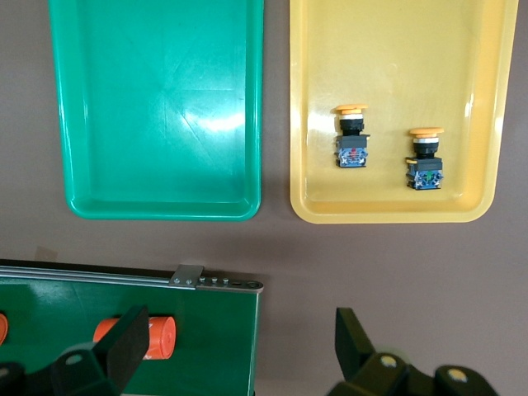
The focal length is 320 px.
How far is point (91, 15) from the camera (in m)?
0.396
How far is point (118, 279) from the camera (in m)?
0.391
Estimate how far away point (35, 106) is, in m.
0.414
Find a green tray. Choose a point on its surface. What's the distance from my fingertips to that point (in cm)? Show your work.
Where the fingertips would meet: pixel (245, 315), depth ≈ 16.4 cm
Green tray: pixel (160, 76), depth ≈ 40.9 cm
Ahead = object depth - fingertip depth = 40.9 - 16.4 = 24.5 cm
Right of the fingertips ≈ -12.5 cm
Down from the fingertips ≈ -21.8 cm
Straight-line distance = √(ahead² + right² + down²) = √(24.5² + (-12.5)² + (-21.8)²) = 35.1 cm
